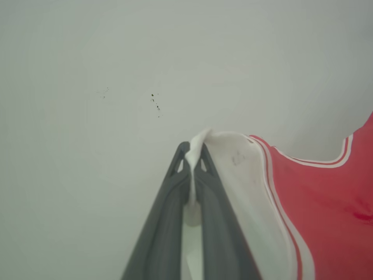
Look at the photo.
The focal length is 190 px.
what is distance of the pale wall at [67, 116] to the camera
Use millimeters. 375
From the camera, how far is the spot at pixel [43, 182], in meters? 0.39
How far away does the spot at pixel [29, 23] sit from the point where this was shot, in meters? 0.36
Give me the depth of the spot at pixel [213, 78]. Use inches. 16
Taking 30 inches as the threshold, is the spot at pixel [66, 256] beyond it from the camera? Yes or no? No
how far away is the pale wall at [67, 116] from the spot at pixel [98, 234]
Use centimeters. 26
